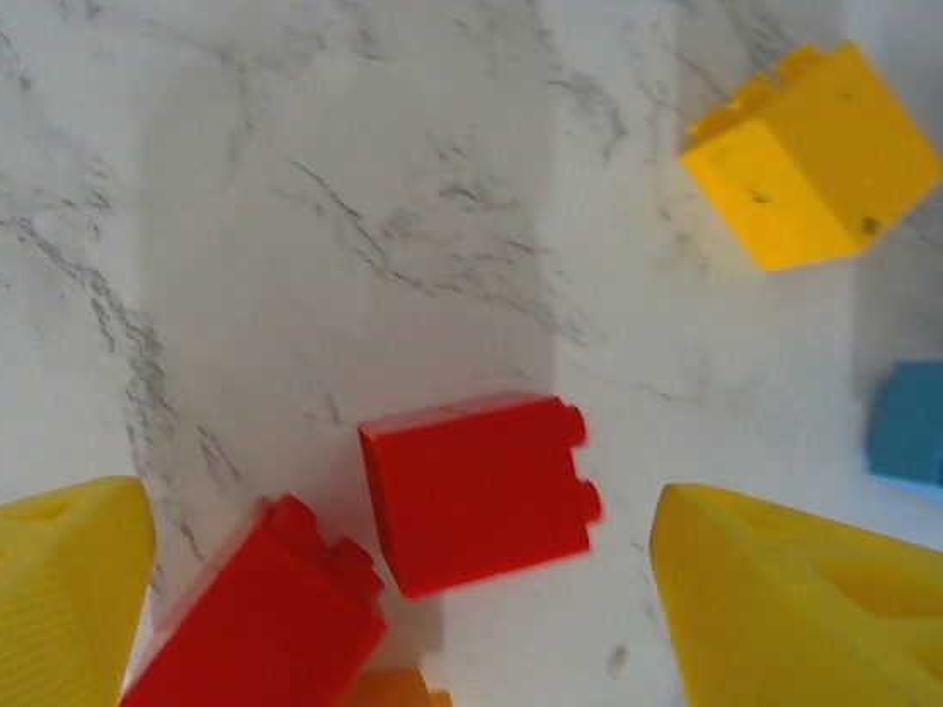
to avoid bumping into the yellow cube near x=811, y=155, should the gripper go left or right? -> Left
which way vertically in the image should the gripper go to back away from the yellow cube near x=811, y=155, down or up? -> Down
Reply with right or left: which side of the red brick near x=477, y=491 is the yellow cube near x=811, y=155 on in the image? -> Right
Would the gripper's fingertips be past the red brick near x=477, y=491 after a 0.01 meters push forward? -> No
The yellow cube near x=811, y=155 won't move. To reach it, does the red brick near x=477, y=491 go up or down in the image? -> Up
